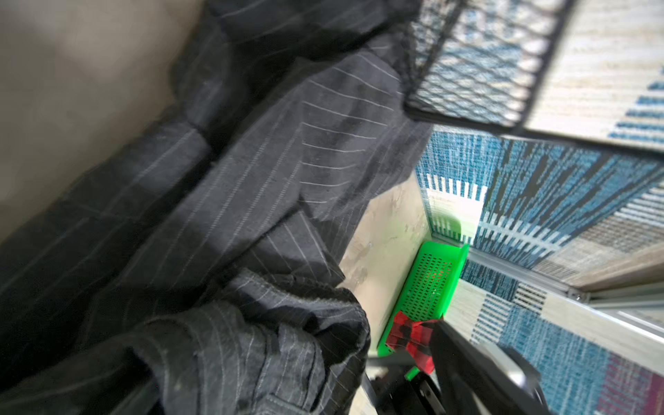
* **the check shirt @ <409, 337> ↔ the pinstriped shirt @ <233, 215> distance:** 54.3 cm
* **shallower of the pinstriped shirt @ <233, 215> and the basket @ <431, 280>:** the pinstriped shirt
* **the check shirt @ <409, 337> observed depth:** 51.1 cm
